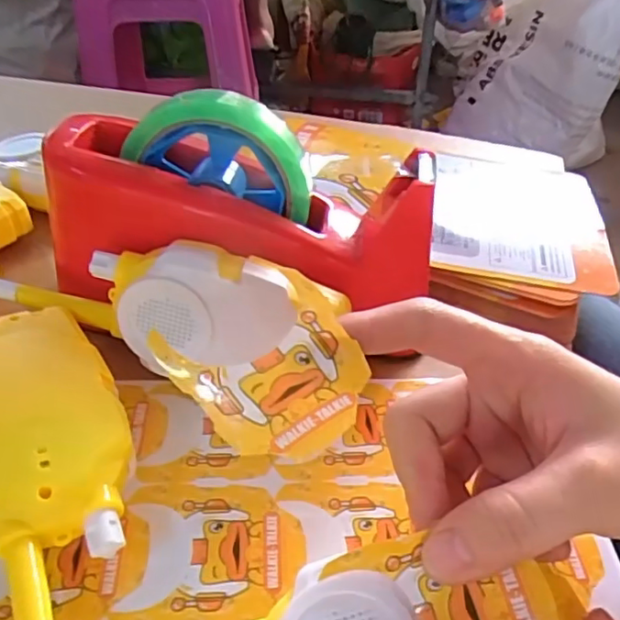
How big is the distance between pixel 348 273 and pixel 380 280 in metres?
0.016

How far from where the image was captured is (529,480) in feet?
0.591

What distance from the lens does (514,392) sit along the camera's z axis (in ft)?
0.665

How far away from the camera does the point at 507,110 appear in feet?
4.445

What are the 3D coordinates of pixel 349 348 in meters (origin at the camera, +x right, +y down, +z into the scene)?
(0.013, 0.013, 0.197)

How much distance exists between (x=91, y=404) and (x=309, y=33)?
160.5 cm

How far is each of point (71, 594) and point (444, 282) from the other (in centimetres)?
24.6

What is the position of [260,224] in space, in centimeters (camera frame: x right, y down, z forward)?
(-2.4, -4.1, 29.3)

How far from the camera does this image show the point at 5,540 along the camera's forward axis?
8.28 inches

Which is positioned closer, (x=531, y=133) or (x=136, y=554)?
(x=136, y=554)

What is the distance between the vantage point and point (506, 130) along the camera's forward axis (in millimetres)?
1385

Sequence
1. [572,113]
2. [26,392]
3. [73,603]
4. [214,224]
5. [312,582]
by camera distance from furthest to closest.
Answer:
[572,113] → [214,224] → [26,392] → [73,603] → [312,582]

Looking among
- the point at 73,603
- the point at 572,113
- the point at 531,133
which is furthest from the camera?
the point at 531,133

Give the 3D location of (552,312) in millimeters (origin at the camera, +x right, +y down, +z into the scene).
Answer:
(138, 1, 344)

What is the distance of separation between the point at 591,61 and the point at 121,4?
874 millimetres

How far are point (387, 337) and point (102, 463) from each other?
0.391 feet

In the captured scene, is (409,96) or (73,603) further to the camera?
(409,96)

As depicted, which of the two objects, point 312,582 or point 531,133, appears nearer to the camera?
point 312,582

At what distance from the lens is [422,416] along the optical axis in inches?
8.15

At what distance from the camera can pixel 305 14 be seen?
1614mm

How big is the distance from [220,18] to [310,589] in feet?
3.654

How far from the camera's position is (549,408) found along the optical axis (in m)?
0.195

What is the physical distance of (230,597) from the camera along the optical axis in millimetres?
221
